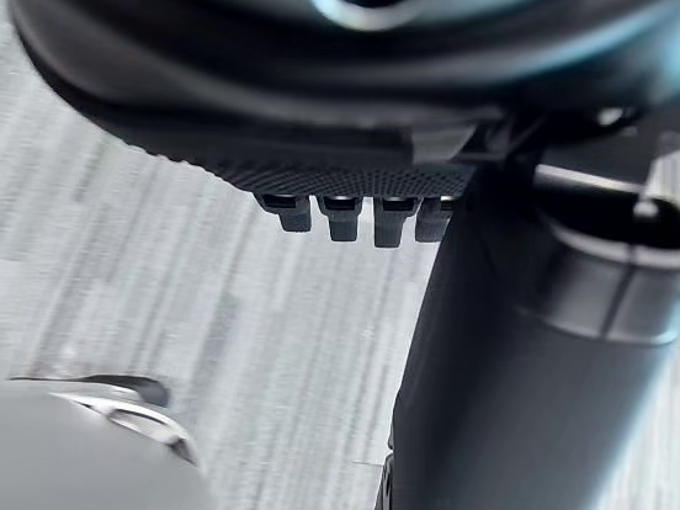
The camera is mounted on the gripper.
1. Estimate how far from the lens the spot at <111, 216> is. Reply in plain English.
It's about 55.4 centimetres away.
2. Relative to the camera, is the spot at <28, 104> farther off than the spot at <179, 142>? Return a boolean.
True
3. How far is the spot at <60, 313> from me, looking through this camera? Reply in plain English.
That's 51.1 centimetres.
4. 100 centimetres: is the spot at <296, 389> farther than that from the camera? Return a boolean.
False
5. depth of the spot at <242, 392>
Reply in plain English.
Maybe 56.9 centimetres.
